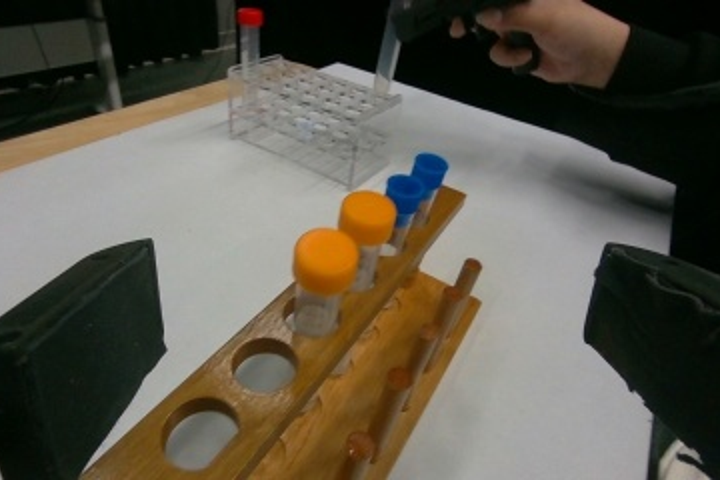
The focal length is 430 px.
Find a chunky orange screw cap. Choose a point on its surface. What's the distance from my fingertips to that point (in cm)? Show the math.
Where the fingertips would meet: at (371, 265), depth ≈ 11.2 cm
Chunky orange screw cap: at (325, 249), depth ≈ 13.8 cm
Forward = object depth - fingertip depth = 13.8 - 11.2 = 2.6 cm
Right of the fingertips ≈ -1.2 cm
Down from the fingertips ≈ -0.4 cm
Total distance = √(forward² + right² + down²) = √(2.6² + (-1.2)² + (-0.4)²) = 2.9 cm
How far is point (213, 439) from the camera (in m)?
0.213
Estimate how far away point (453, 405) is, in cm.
24.2
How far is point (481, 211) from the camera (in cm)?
40.6
